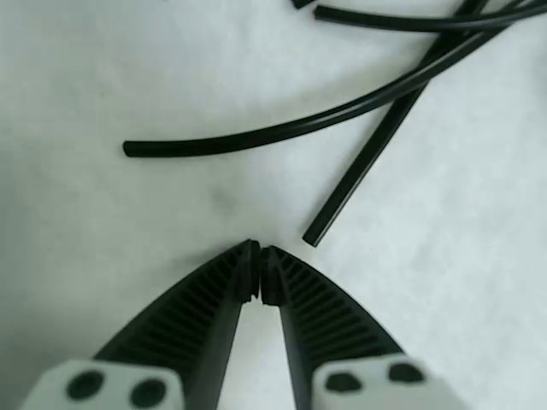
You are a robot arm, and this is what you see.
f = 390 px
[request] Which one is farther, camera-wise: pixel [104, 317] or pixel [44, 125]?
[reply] pixel [104, 317]
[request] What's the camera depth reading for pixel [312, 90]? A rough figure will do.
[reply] 120 mm
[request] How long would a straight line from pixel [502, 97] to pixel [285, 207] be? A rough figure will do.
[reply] 78 mm
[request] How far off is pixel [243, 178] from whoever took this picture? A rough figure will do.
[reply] 128 mm
